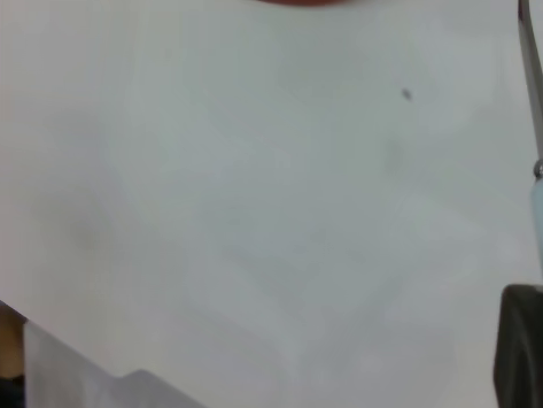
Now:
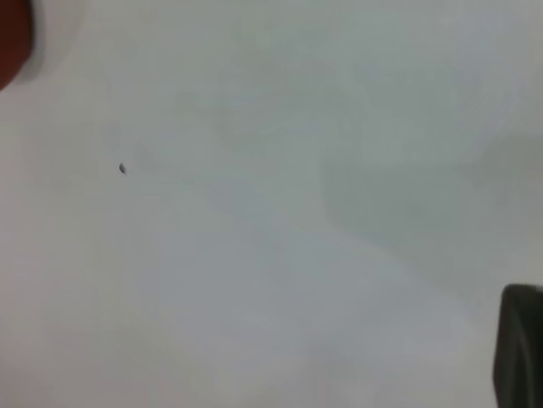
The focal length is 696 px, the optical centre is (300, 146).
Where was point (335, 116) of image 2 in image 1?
out of view
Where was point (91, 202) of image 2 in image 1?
[346, 112]
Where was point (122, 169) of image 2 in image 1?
[406, 94]
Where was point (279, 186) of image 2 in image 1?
out of view
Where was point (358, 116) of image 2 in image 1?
out of view
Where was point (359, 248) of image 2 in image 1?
out of view
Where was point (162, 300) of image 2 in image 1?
[381, 204]
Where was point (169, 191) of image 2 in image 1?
[448, 119]
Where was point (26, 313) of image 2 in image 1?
[190, 190]
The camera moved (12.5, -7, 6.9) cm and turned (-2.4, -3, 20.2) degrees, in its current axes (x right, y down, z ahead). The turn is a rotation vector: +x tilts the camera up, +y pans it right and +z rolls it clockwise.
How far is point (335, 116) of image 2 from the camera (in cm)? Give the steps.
Same point in image 1: out of view, so can't triangulate
Depth by eye ≈ 18.7 cm
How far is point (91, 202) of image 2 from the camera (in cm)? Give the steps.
Same point in image 1: (346, 112)
Lens distortion: small
Without the rotation = (346, 112) rotated by (2.4, 3, -20.2) degrees = (362, 63)
Parallax in x = 362 - 91 = 271 px
Pixels from centre = 362 - 300 = 62 px
Depth = (focal length * move right - pixels from centre * move ahead) / parallax = (696 * 12.5 - 62 * 6.9) / 271 = (8700 - 427.8) / 271 = 8272.2 / 271 = 30.5 cm
